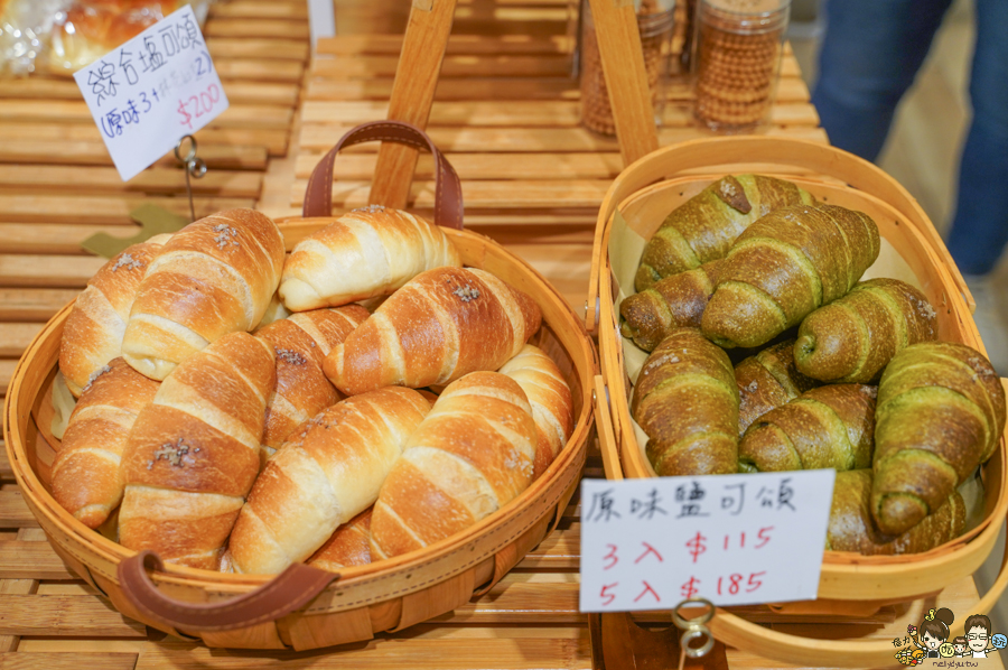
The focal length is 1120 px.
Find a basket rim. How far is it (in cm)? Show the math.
Pixel: (357, 571)
Edge pixels: (30, 504), (590, 428)
Size in pixels = √((590 − 30)² + (504 − 428)²) = 565 px
True size ≈ 24.7 cm
Depth = focal length × true size / size in pixels = 1120 × 24.7 / 565 = 49.0 cm
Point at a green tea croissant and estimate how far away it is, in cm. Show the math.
Pixel: (789, 270)
Edge pixels: (703, 331), (869, 216)
Size in pixels = √((869 − 703)² + (331 − 216)²) = 202 px
True size ≈ 9.6 cm
Depth = focal length × true size / size in pixels = 1120 × 9.6 / 202 = 53.2 cm
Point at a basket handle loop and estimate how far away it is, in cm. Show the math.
Pixel: (223, 611)
Edge pixels: (127, 597), (337, 577)
Size in pixels = √((337 − 127)² + (597 − 577)²) = 211 px
True size ≈ 8.4 cm
Depth = focal length × true size / size in pixels = 1120 × 8.4 / 211 = 44.6 cm
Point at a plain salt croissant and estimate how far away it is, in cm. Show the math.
Pixel: (197, 452)
Edge pixels: (157, 552), (244, 333)
Size in pixels = √((244 − 157)² + (552 − 333)²) = 236 px
True size ≈ 10.4 cm
Depth = focal length × true size / size in pixels = 1120 × 10.4 / 236 = 49.4 cm
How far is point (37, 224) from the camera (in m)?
0.761
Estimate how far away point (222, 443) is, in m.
0.494
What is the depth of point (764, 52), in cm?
75.5
